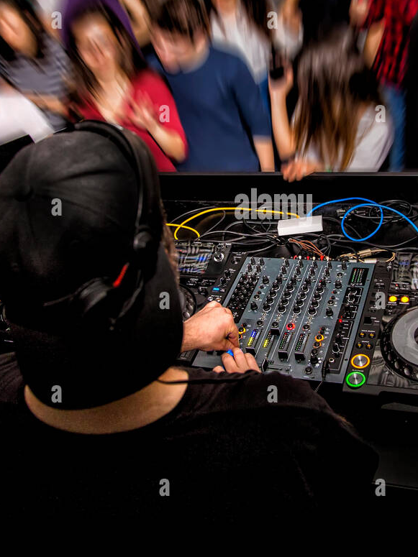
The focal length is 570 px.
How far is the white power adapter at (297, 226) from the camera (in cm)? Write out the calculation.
Edge pixels: (277, 227), (322, 223)
Actual size ≈ 15.1 cm
Size in pixels = sqrt((322 - 277)^2 + (227 - 223)^2) = 45 px
Distance = focal length * actual size / size in pixels = 570 * 15.1 / 45 = 191.3 cm
